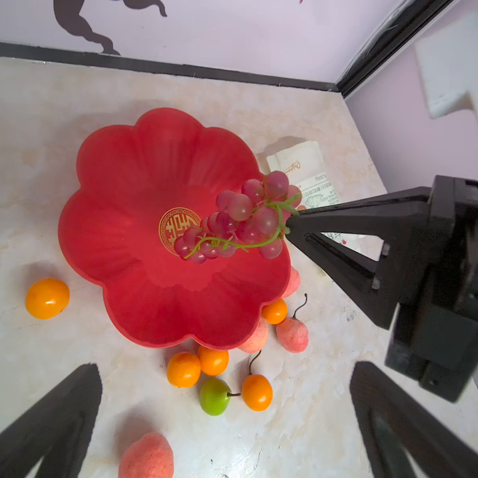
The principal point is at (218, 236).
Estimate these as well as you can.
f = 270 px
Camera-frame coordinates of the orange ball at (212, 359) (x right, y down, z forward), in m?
-0.011, 0.124, 0.270

